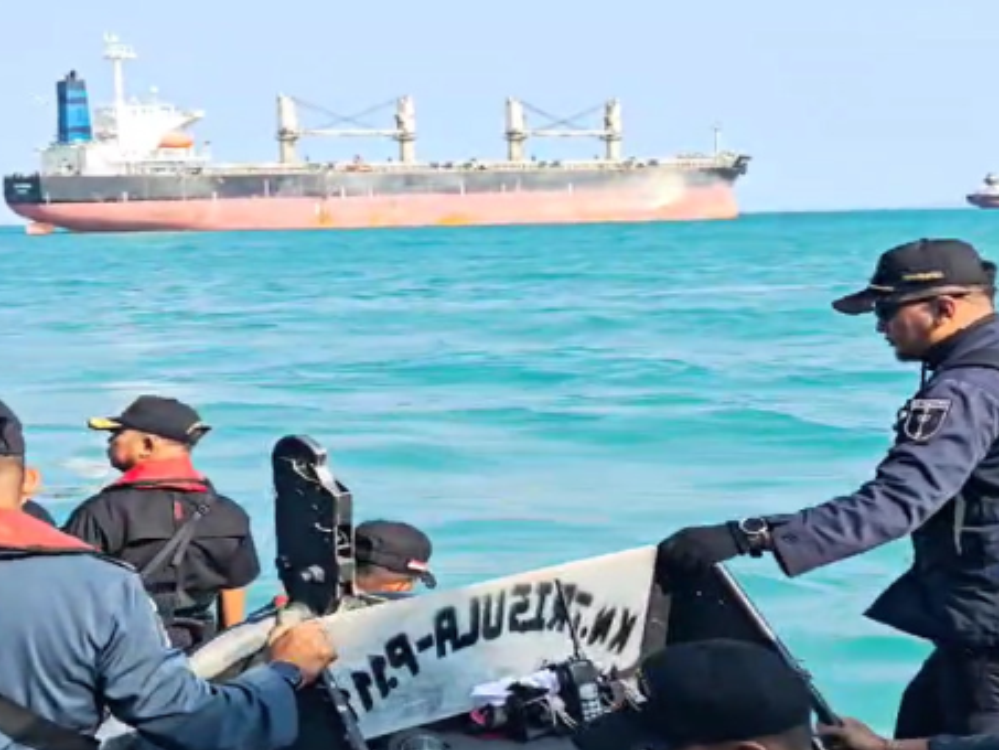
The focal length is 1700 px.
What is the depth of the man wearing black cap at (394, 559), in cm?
477.7
